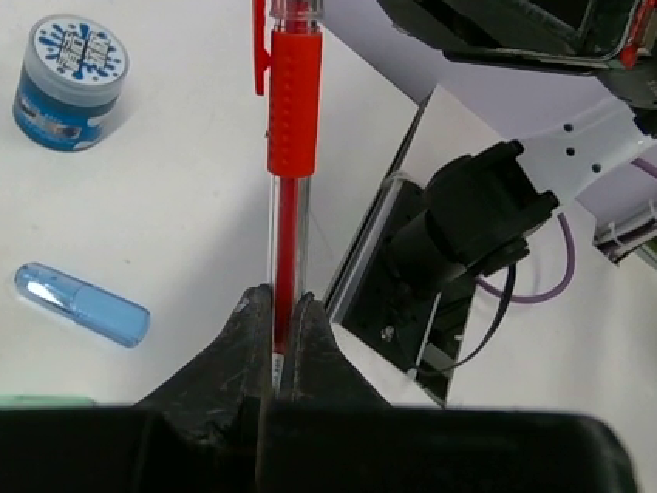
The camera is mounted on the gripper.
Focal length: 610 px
Give me the depth of point column 415, row 260. (Unit: inches) Answer in a sentence. -> I'd say 19.9 inches.
Point column 543, row 186 from point column 415, row 260, distance in inches? Tell me briefly. -> Approximately 4.7 inches.
Point column 391, row 490 is how far from the camera in inches? Tell me briefly. -> Approximately 1.2 inches.
Which is closest to the camera between point column 476, row 96 and point column 62, row 39? Tell me briefly. -> point column 62, row 39
Looking at this photo, is point column 561, row 108 or point column 543, row 186 farther from where the picture was taken? Answer in a sentence. -> Point column 561, row 108 lies farther out.
camera to point column 23, row 40 distance pls
(Unit: inches) Answer in a sentence. -> That's 17.8 inches.
